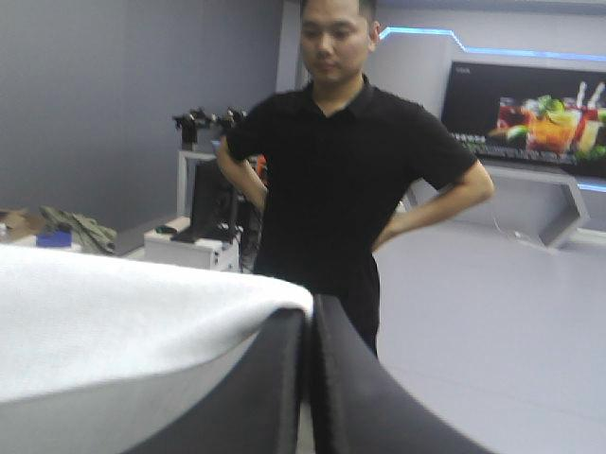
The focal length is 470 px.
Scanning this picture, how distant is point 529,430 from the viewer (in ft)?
6.678

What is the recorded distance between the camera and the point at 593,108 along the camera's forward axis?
3223 millimetres

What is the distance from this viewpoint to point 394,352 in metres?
2.495

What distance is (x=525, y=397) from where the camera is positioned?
2243mm

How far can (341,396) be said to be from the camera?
0.075 m

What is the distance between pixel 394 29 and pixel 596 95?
1442 mm

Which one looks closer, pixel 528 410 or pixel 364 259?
pixel 364 259

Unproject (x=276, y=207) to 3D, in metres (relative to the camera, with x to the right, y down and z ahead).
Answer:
(-0.062, 0.006, 1.123)

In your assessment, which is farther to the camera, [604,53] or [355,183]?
[604,53]

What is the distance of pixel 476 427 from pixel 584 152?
7.292 feet

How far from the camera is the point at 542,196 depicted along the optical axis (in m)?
3.626

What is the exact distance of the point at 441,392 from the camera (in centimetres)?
221.9

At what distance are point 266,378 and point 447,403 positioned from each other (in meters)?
2.345

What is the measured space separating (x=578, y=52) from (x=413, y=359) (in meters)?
2.344

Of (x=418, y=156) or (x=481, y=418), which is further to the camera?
(x=481, y=418)

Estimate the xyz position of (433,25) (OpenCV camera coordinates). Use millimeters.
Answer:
(938, -1287, 3363)

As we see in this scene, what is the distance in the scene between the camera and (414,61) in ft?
11.296
